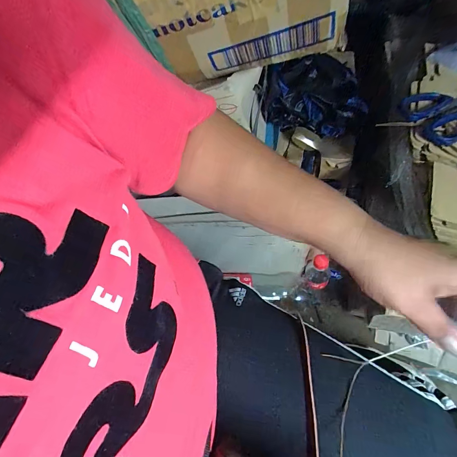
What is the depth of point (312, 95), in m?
0.454
